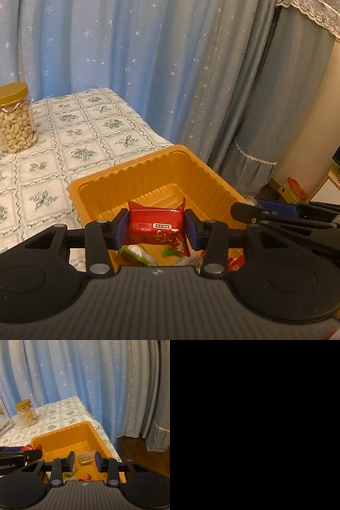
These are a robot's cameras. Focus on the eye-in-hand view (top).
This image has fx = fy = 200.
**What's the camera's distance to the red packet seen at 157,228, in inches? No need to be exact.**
Approx. 5 in.

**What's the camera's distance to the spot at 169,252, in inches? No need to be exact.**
Approx. 10 in.

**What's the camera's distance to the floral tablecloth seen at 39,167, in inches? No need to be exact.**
Approx. 13 in.

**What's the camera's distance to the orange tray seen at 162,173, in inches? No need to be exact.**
Approx. 13 in.

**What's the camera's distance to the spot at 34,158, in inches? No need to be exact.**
Approx. 13 in.

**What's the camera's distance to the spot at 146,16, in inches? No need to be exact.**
Approx. 24 in.

